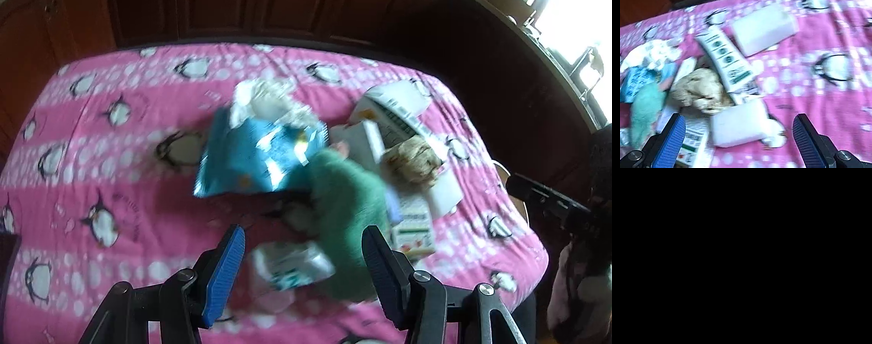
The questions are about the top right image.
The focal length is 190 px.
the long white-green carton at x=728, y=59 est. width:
0.036 metres
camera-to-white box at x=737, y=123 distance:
0.196 metres
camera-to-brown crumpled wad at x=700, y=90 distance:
0.200 metres
